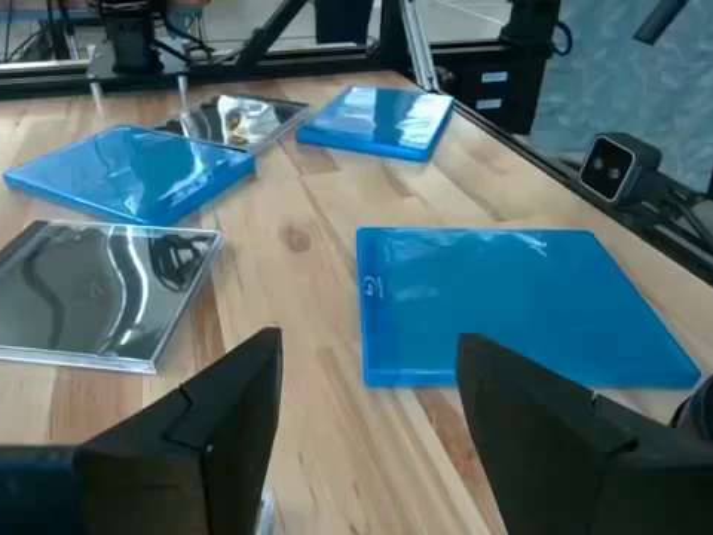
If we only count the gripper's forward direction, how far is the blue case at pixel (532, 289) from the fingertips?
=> 7.1 in
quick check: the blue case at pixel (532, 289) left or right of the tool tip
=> Right
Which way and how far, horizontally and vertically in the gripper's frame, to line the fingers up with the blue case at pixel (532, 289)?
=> 4.4 in right / 2.2 in down
